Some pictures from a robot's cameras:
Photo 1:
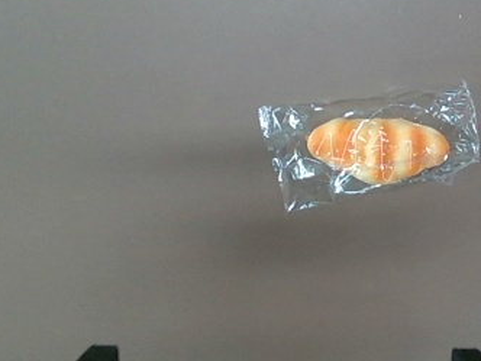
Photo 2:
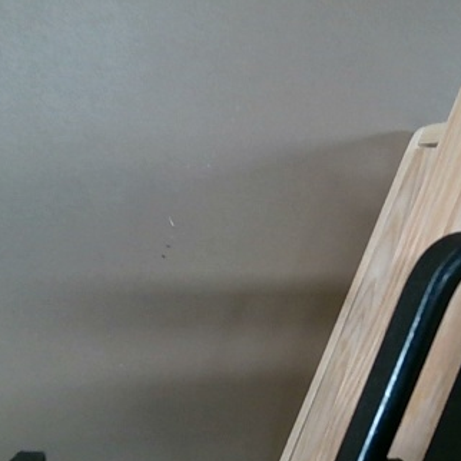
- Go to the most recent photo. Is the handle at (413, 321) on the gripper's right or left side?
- right
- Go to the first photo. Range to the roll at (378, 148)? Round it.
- 20 inches
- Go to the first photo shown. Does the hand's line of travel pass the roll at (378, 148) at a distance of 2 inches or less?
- no
